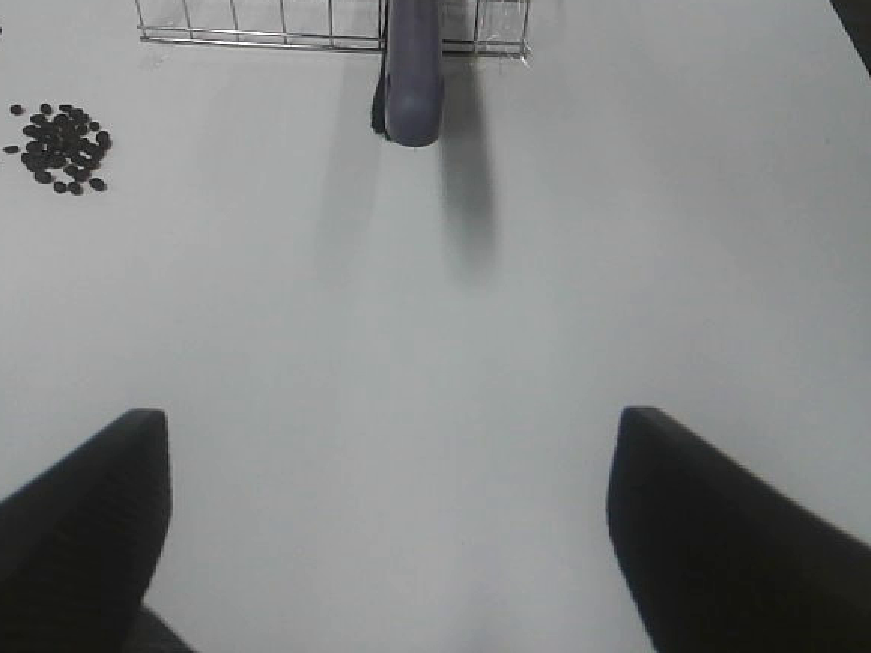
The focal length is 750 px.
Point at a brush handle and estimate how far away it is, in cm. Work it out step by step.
Location: (414, 38)
Endpoints: (385, 35), (441, 41)
Span in pixels = √((441 − 385)² + (41 − 35)²) = 56 px
True span ≈ 2.8 cm
Depth = focal length × true span / span in pixels = 750 × 2.8 / 56 = 37.5 cm
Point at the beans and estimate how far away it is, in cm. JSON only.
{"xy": [51, 146], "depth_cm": 50.9}
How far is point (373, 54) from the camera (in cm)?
58.0
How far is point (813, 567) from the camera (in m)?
0.075
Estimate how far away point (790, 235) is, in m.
0.466
